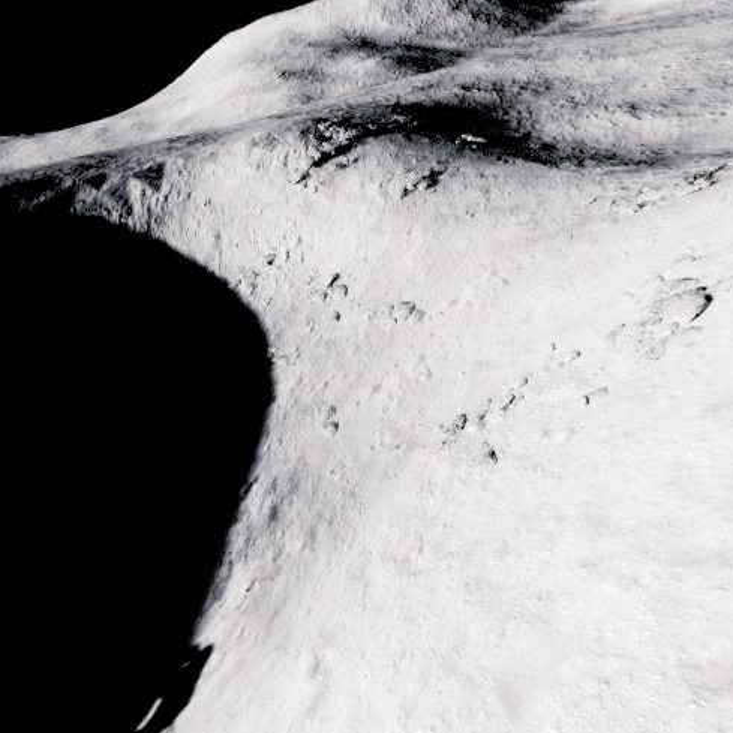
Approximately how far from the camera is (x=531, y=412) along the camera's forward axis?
1682 centimetres

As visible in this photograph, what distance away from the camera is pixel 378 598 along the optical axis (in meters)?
13.6

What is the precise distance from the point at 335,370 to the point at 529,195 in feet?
70.7

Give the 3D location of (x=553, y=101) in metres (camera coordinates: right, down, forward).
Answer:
(26.57, -37.53, 67.35)

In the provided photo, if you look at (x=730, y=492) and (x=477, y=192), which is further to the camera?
(x=477, y=192)

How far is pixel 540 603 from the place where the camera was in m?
8.97

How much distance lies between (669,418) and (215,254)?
1927 inches

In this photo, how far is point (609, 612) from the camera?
7.50m

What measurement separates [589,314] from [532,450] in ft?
27.8

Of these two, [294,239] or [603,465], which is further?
[294,239]

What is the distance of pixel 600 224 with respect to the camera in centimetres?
2807

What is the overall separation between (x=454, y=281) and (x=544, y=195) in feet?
36.8

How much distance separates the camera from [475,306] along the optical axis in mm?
29825

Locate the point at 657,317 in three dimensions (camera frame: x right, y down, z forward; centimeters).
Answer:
(931, -159, 1505)

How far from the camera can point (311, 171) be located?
172 feet

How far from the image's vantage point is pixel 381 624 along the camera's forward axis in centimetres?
1226

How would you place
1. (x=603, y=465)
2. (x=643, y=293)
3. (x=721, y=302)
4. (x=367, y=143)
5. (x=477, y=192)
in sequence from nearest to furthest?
1. (x=603, y=465)
2. (x=721, y=302)
3. (x=643, y=293)
4. (x=477, y=192)
5. (x=367, y=143)

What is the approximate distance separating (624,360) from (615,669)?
35.4 feet

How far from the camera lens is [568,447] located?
1341 cm

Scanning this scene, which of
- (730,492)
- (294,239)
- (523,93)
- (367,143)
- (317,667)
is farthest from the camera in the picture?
(523,93)

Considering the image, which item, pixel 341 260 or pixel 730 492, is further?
pixel 341 260

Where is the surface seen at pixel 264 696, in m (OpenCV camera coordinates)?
(-2.62, 8.52, 12.40)

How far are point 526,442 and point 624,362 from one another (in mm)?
4019
